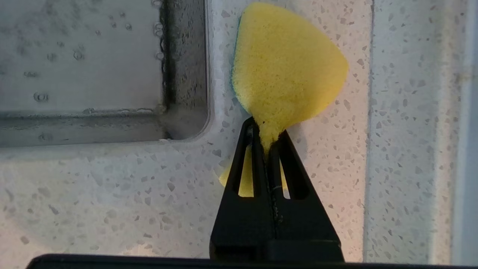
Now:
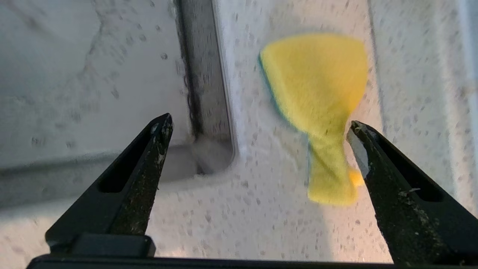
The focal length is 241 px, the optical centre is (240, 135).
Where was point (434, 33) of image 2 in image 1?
[438, 12]
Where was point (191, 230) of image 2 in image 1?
[146, 202]
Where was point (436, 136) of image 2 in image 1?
[424, 123]
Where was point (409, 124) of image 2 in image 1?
[398, 109]
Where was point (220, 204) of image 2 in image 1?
[185, 175]
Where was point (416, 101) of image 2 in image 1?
[409, 84]
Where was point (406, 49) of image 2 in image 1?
[407, 27]
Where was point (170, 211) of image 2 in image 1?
[123, 178]
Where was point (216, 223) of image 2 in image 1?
[178, 196]
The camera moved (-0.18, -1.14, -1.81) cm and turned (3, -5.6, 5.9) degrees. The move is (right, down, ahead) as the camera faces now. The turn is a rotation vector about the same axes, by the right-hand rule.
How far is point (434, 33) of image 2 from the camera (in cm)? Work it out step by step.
Same point in image 1: (438, 12)
Lens distortion: small
With the camera's turn undone = (438, 12) rotated by (-3, 5.6, -5.9) degrees = (460, -4)
Parallax in y = -4 − 33 = -37 px
Pixels from centre = -4 − 135 = -139 px
Depth = (focal length × move down − pixels from centre × move ahead) ÷ parallax = (241 × (-1.14) − (-139) × (-1.81)) ÷ (-37) = (-274.74 − 251.59) ÷ (-37) = -526.33 ÷ (-37) = 14.2 cm
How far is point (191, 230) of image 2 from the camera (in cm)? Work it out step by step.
Same point in image 1: (146, 202)
Lens distortion: small
With the camera's turn undone = (146, 202) rotated by (-3, 5.6, -5.9) degrees = (179, 222)
Parallax in x = 179 − 191 = -12 px
Pixels from centre = 179 − 240 = -61 px
Depth = (focal length × move right − pixels from centre × move ahead) ÷ parallax = (241 × (-0.18) − (-61) × (-1.81)) ÷ (-12) = (-43.38 − 110.41) ÷ (-12) = -153.79 ÷ (-12) = 12.8 cm
